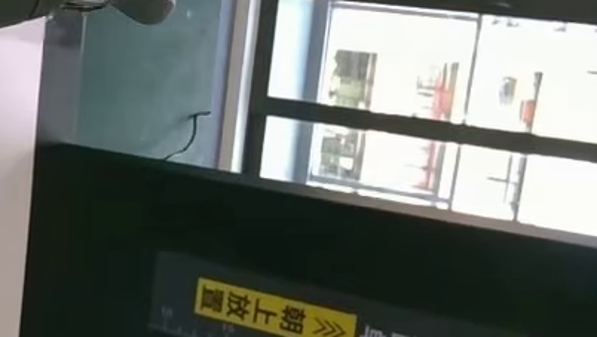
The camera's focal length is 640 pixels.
The camera sees point <478, 244> at a depth of 341mm.
Point <572, 287> lies at roughly 331mm from the camera.
Between point <478, 244> and point <434, 297>, the distance is 37mm.
In camera coordinates, point <140, 262> has a depth of 391mm.
The depth of point <173, 196> is 382mm.
Point <153, 207> and point <572, 287> are 233mm apart.
The distance from the camera to point <317, 263> is 363mm.
Measured from the camera, point <434, 297> is 348mm away.
